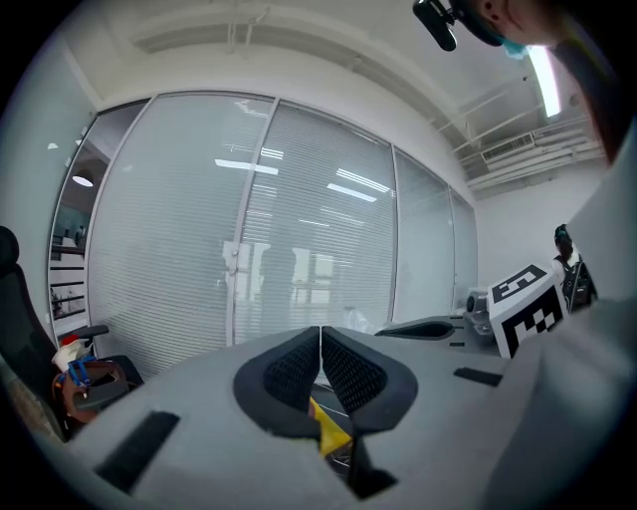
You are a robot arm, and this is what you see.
camera to point <262, 307> distance pls

Roughly 73.0 cm from the viewpoint.

How much extra distance from the camera does point <396, 218> have compared with point <286, 129>?

Depth difference is 25.2 cm.

In this photo, does point <273, 260> lie less than 40 cm from the point the shot was taken from? Yes or no?

no

camera distance: point <434, 190> less than point <272, 331>? Yes or no?

no

